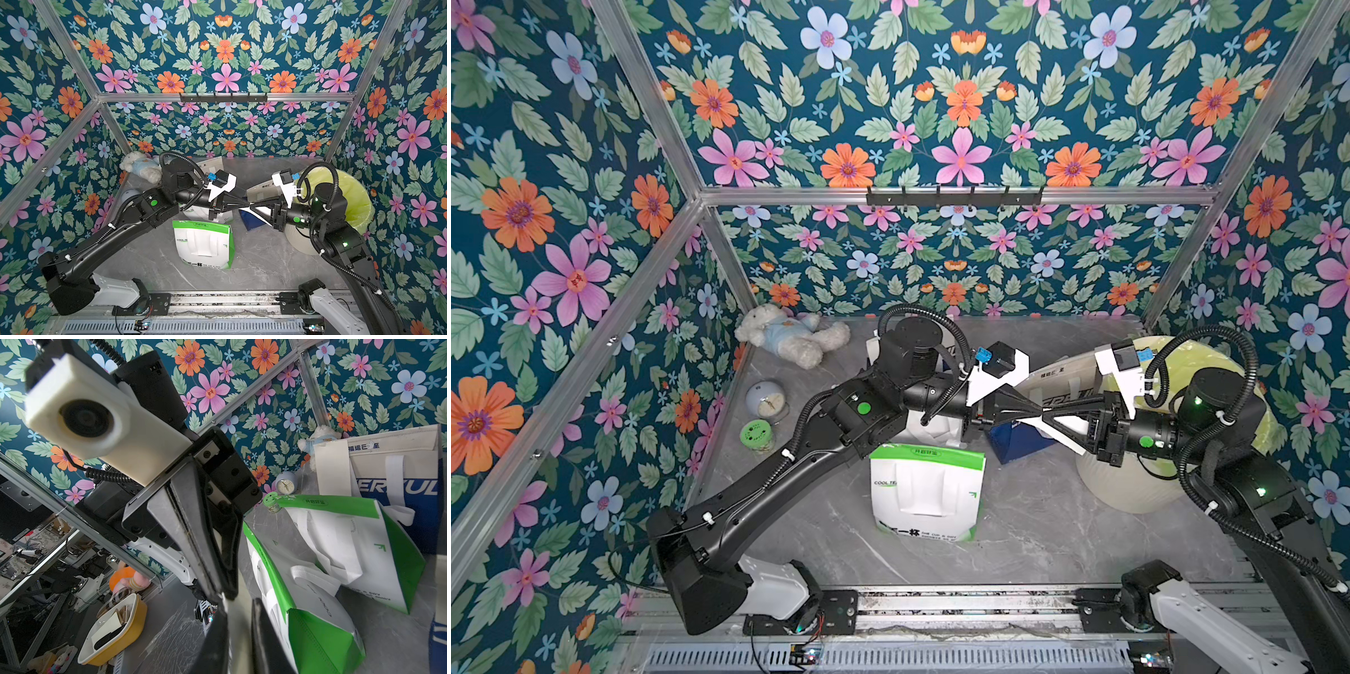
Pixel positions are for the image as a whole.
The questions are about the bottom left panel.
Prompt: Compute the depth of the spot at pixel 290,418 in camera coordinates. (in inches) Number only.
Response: 31.8

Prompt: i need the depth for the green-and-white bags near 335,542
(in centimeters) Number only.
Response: 30.4

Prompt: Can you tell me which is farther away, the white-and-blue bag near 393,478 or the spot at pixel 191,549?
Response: white-and-blue bag near 393,478

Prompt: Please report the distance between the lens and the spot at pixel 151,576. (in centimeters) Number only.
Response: 89.8

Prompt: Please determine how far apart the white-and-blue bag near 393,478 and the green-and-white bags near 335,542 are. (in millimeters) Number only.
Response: 153

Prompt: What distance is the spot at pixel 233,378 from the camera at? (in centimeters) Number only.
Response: 70.0

